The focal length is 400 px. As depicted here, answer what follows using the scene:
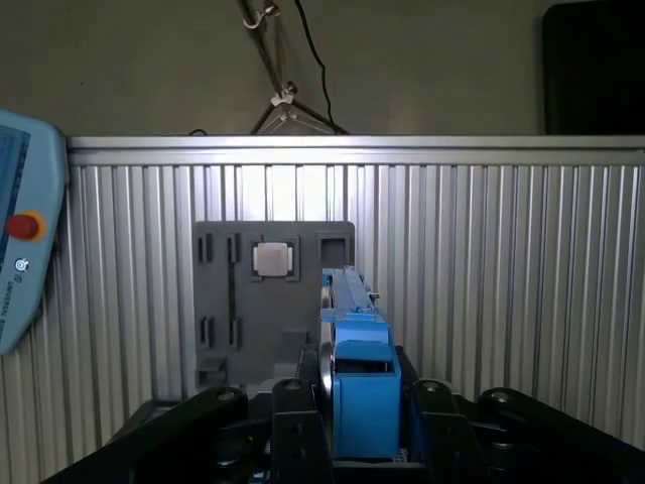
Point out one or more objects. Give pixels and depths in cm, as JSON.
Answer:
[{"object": "grey tray", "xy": [233, 304], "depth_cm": 51.1}]

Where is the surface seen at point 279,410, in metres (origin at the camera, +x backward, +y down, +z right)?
(-0.099, 0.041, -0.011)

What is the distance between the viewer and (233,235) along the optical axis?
0.484 meters

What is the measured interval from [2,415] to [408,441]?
0.645 metres

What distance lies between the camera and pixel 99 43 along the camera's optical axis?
1.268m

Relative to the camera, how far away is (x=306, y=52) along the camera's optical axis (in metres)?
1.223

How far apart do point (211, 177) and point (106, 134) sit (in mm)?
1017

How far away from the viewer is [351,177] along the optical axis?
0.505m

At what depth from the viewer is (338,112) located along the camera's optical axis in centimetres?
124.2

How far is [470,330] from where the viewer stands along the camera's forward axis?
523 millimetres

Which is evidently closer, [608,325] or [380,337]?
[380,337]

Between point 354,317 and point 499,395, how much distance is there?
54 millimetres

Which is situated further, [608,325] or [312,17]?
[312,17]

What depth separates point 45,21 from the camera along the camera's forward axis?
1.263 meters

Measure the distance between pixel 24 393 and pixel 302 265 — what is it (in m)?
0.417

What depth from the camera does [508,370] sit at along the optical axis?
52.9 cm

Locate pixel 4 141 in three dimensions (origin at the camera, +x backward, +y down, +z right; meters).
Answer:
(-0.466, -0.124, -0.377)
